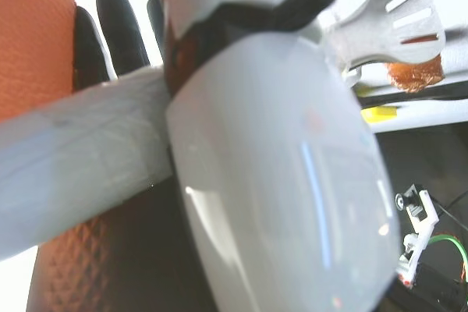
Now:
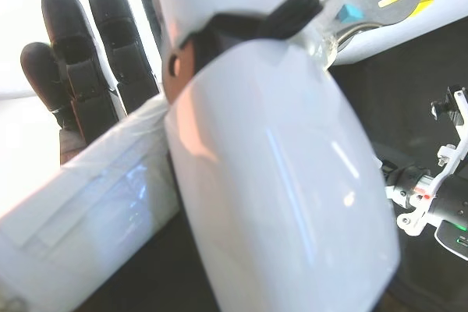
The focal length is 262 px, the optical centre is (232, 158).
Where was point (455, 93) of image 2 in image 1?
[422, 191]
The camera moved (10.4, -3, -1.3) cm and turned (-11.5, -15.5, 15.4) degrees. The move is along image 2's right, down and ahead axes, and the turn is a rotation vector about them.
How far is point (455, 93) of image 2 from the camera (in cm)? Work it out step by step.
In image 1: (422, 191)
Lens distortion: too large to triangulate
Depth by eye ≈ 30.5 cm
